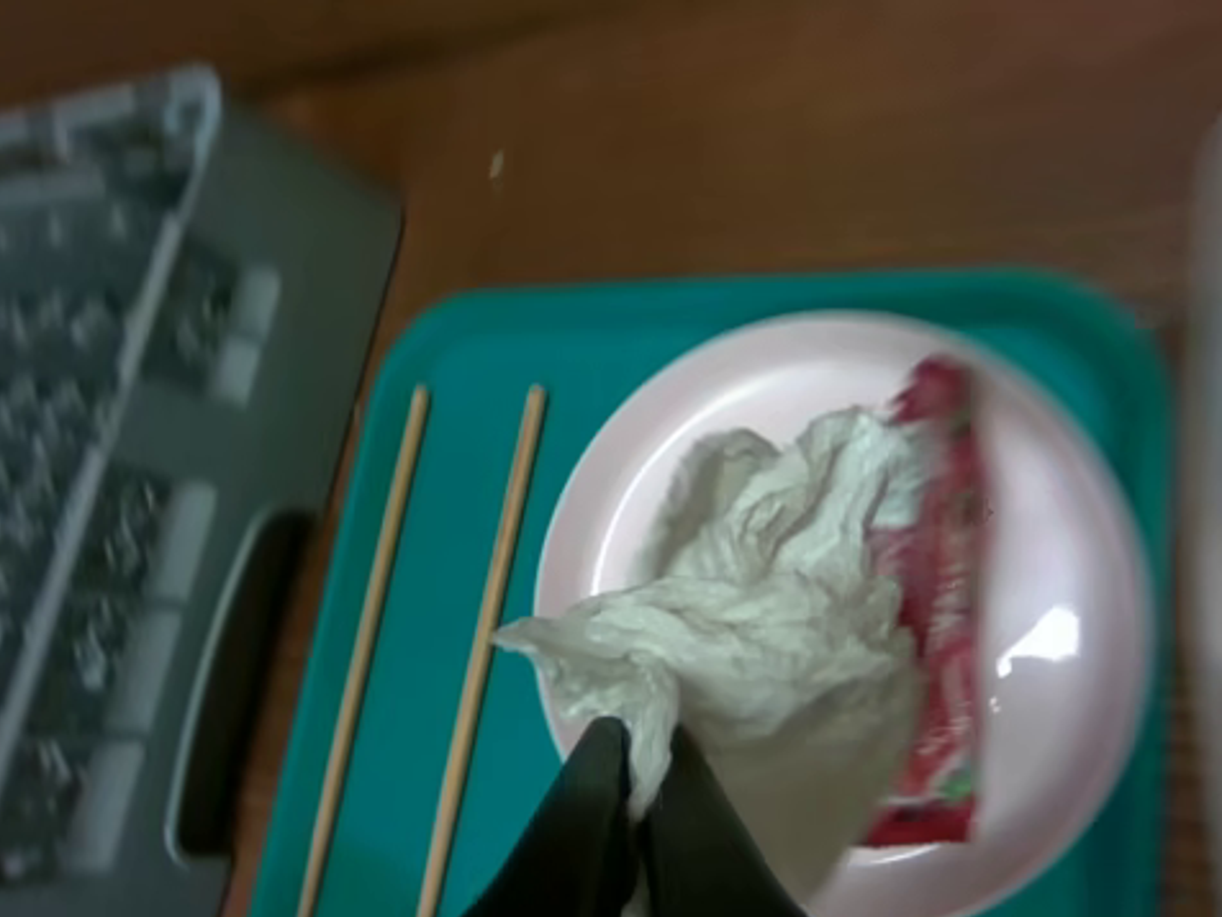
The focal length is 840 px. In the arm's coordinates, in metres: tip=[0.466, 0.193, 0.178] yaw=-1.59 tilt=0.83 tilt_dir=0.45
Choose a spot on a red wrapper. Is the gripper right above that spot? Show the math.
Red wrapper: pixel (930, 553)
Where the gripper would land: (898, 730)
Error right in the image: about 0.017 m
Error up in the image: about 0.048 m
Image right, in the arm's axes = (cos(yaw), sin(yaw)) = (cos(-1.59), sin(-1.59)) = (-0.019, -1.000)
Image up, in the arm's axes = (-sin(yaw), cos(yaw)) = (1.000, -0.019)
Move = error right * image right + error up * image up = 0.017 * (-0.019, -1.000) + 0.048 * (1.000, -0.019) = (0.048, -0.018) m
New position = tip + move = (0.466, 0.193) + (0.048, -0.018) = (0.514, 0.175) m
Distance to move = sqrt(0.048^2 + (-0.018)^2) = 0.051 m
Lined up (within 0.02 m)? 0.051 >= 0.02, so no
